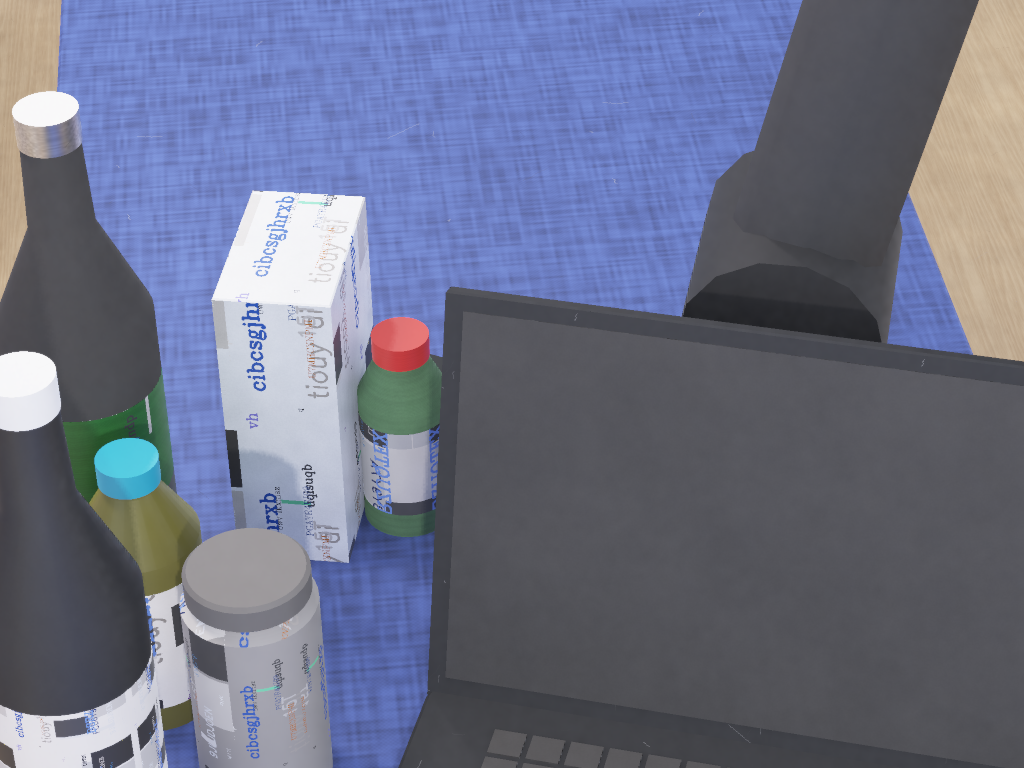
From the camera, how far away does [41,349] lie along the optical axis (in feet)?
4.240

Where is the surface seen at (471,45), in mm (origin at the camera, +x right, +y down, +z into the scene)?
(-28, -230, 1880)

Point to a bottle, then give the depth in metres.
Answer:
(400,429), 1.429 metres

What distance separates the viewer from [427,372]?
142.6 cm

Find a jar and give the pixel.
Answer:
[255,653]

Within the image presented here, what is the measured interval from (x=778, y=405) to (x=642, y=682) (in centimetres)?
16.1

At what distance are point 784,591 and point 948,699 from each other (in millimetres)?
92

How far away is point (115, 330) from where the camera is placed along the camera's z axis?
1297 millimetres

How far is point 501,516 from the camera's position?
131.9 centimetres

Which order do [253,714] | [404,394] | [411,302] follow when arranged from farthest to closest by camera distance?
1. [411,302]
2. [404,394]
3. [253,714]

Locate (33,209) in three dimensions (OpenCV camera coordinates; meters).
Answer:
(-0.220, -0.080, 1.271)

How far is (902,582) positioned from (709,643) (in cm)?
9.9

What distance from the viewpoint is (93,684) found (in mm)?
1151

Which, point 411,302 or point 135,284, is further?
point 411,302

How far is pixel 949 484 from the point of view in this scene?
1.259 metres

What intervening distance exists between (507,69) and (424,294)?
0.862 ft

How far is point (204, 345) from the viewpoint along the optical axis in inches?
63.51

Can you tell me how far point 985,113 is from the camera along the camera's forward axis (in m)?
3.318

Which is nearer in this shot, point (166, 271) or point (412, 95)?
point (166, 271)
